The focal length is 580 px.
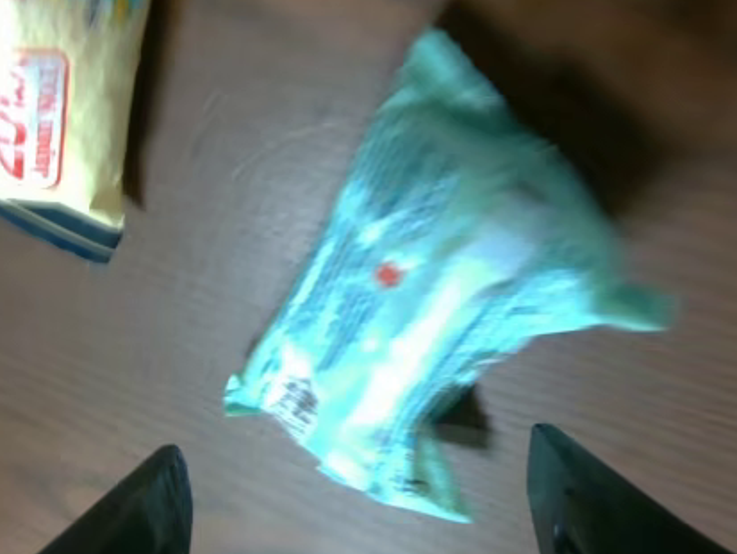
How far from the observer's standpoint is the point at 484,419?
0.18 meters

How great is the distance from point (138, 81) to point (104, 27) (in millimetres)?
33

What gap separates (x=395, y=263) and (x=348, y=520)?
12.9cm

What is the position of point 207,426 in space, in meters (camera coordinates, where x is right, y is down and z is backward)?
(-0.059, 0.055, -0.211)

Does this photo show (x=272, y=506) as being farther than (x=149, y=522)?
Yes

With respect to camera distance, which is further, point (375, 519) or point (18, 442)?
point (18, 442)

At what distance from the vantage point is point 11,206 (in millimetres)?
145

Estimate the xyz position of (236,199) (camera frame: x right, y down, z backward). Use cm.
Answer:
(-3.8, -2.2, -16.4)

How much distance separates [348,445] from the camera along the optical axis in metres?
0.15

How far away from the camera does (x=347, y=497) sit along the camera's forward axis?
0.21 meters

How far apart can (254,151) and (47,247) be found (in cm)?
8.8

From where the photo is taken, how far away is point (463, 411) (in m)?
0.18

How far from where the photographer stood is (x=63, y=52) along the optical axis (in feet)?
0.38

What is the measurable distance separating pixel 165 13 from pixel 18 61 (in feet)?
0.14

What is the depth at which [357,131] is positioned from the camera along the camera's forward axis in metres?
0.15

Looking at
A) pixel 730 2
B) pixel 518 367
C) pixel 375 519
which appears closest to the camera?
pixel 730 2

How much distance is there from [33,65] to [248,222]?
0.07 metres

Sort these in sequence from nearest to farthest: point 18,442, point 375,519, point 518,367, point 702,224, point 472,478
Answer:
1. point 702,224
2. point 518,367
3. point 472,478
4. point 375,519
5. point 18,442

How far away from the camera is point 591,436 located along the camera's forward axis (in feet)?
0.57

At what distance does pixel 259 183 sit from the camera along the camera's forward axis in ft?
0.52

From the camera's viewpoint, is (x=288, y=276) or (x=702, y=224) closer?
(x=702, y=224)

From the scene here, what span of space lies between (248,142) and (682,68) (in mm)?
103

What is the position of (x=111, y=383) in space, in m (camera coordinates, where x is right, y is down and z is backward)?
(-0.097, 0.040, -0.214)
